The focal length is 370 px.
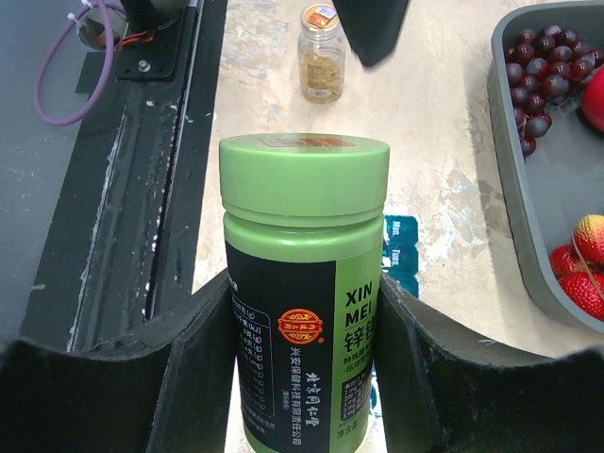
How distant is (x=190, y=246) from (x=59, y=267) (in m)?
0.125

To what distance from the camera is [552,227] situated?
14.11 inches

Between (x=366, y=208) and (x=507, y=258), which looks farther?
(x=507, y=258)

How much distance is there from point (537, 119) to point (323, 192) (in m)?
0.366

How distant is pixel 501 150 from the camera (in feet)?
1.194

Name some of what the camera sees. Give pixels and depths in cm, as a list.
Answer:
- bottle [302,283]: 9.7 cm

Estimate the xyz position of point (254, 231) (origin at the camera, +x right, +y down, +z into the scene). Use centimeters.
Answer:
(-1.4, 0.0, 9.7)

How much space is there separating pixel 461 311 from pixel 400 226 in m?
0.094

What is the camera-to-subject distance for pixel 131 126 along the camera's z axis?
419mm

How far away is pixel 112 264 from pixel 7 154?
7.61 inches

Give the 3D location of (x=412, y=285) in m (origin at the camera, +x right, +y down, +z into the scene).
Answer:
(0.090, 0.046, 0.323)

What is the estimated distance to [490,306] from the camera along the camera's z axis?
13.24 inches

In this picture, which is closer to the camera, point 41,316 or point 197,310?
point 197,310

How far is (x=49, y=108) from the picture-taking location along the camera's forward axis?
43.1cm

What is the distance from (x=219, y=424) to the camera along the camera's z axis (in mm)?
107

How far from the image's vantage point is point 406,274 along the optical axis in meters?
0.326

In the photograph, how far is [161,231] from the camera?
1.232ft

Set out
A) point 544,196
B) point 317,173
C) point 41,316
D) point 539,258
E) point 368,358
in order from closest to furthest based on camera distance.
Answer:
point 317,173 → point 368,358 → point 539,258 → point 41,316 → point 544,196
